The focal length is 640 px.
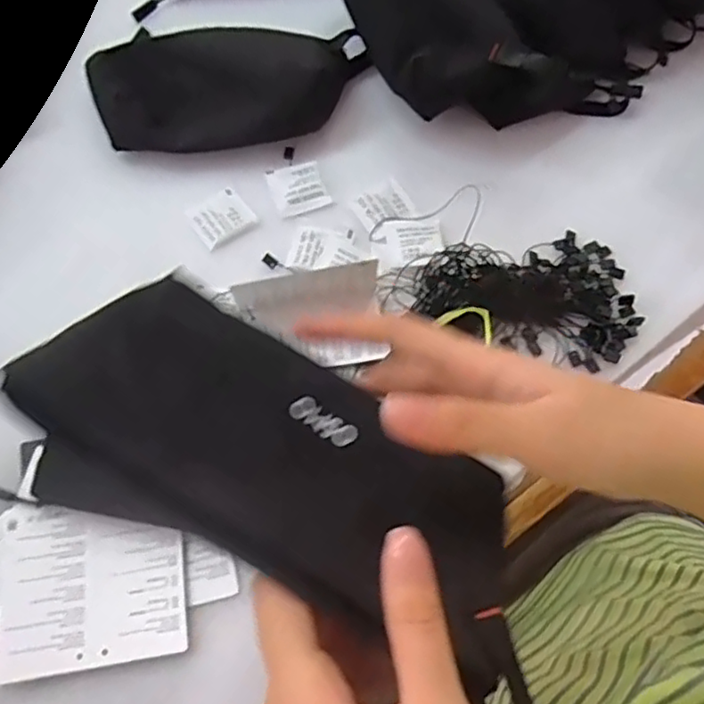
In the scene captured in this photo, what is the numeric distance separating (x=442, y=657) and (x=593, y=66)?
0.443 m

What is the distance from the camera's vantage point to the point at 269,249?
17.40 inches

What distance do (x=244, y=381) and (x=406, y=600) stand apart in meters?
0.096

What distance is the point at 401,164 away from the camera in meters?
0.470

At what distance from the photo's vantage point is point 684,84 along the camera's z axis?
0.495 metres

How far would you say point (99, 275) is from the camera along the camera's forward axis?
1.439 ft

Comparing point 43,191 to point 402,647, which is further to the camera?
point 43,191

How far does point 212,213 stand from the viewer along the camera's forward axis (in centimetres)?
45.5

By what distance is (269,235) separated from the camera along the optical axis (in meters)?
0.448

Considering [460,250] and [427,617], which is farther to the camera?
[460,250]

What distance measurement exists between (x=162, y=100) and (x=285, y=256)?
0.155m

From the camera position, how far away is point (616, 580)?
14.81 inches

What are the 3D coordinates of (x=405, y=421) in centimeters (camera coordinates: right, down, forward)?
(1.8, 2.4, 22.1)

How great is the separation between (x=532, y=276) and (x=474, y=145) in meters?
0.121

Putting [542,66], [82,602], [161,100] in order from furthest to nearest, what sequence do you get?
[161,100] > [542,66] > [82,602]

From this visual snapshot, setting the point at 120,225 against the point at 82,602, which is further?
the point at 120,225

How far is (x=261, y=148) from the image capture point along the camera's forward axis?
18.63 inches

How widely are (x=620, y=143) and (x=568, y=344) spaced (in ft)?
0.569

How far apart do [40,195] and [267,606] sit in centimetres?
37.1

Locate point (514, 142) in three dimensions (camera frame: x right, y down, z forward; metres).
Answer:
(0.123, -0.158, 0.487)

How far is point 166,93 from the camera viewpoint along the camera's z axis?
476 millimetres

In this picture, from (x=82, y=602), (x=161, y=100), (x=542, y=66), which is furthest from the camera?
(x=161, y=100)

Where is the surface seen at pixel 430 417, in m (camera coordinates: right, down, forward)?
(0.027, 0.023, 0.223)
